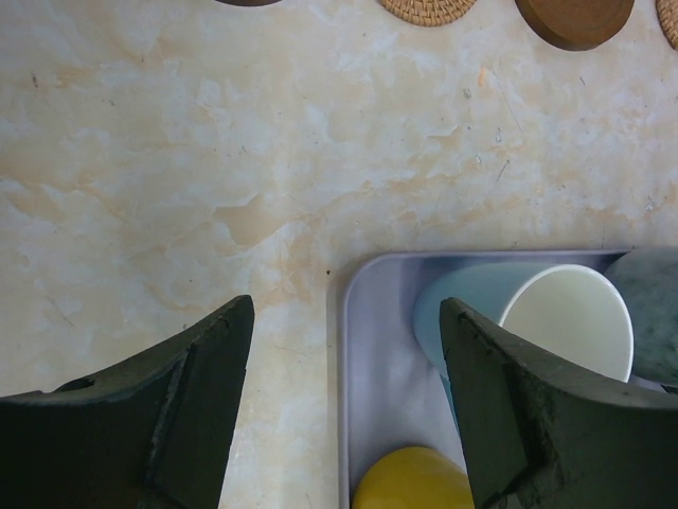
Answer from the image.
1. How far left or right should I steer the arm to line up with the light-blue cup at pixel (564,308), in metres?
right: 0.117 m
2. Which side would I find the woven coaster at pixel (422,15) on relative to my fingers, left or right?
right
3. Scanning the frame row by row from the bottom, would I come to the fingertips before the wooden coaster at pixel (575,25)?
yes
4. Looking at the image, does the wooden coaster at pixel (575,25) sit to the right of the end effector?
yes
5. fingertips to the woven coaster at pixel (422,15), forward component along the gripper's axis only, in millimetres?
about 221 mm
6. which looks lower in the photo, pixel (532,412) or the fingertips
pixel (532,412)
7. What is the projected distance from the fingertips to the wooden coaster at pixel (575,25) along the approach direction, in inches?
about 9.8 in
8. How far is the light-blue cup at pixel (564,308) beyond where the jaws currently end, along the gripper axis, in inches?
about 1.6 in
